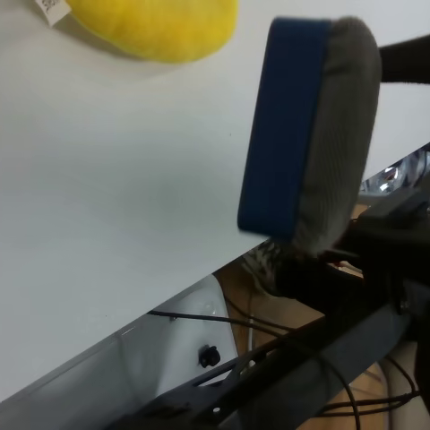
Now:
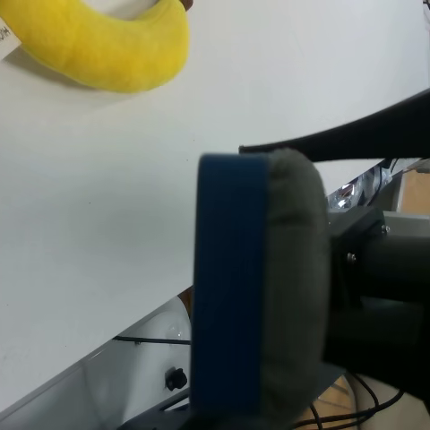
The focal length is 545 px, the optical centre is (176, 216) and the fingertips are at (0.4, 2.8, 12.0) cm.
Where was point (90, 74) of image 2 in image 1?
[138, 41]
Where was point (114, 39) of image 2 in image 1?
[163, 6]
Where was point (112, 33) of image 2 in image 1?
[161, 1]
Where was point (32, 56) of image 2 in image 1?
[82, 24]
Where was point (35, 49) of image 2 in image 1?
[85, 16]
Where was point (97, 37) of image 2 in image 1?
[146, 3]
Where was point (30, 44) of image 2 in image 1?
[80, 10]
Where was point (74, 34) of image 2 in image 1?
[124, 0]
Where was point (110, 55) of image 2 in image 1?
[159, 22]
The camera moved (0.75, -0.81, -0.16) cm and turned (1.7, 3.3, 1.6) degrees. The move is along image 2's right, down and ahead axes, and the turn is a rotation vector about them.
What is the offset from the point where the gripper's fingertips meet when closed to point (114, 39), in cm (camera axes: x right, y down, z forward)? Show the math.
Match in image 1: (163, 6)
Lens distortion: small
Corrected for the turn = (163, 6) rotated by (-1.7, -3.3, -1.6) degrees = (126, 25)
Shift in y = 25 − 39 = -14 px
Pixels from centre = 25 − 216 = -191 px
Depth = (focal length × move down − pixels from centre × move ahead) ÷ shift = (545 × (-0.81) − (-191) × (-0.16)) ÷ (-14) = (-441.45 − 30.56) ÷ (-14) = -472.01 ÷ (-14) = 33.7 cm
Right of the camera = (x − centre x) × depth ÷ focal length = (114 − 176) × 33.7 ÷ 545 = -3.8 cm
Down from the camera = (y − centre y) × depth ÷ focal length = (39 − 216) × 33.7 ÷ 545 = -10.9 cm
From the fingertips = (right, down, depth) − fingertips = (-3.8, -10.9, 33.7) − (0.4, 2.8, 12.0) = (-4.2, -13.7, 21.7) cm
Would closing now pinch that exact spot? no
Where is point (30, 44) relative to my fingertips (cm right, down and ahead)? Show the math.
Match in image 1: (80, 10)
Lens distortion: small
Corrected for the turn = (80, 10) rotated by (-1.7, -3.3, -1.6) degrees = (43, 29)
Shift in y = 29 − 44 = -15 px
Pixels from centre = 29 − 216 = -187 px
Depth = (focal length × move down − pixels from centre × move ahead) ÷ shift = (545 × (-0.81) − (-187) × (-0.16)) ÷ (-15) = (-441.45 − 29.92) ÷ (-15) = -471.37 ÷ (-15) = 31.4 cm
Right of the camera ≈ -8.3 cm
Down from the camera ≈ -9.8 cm
From the fingertips = (right, down, depth) − fingertips = (-8.3, -9.8, 31.4) − (0.4, 2.8, 12.0) = (-8.7, -12.6, 19.4) cm
Would closing now pinch that exact spot? no
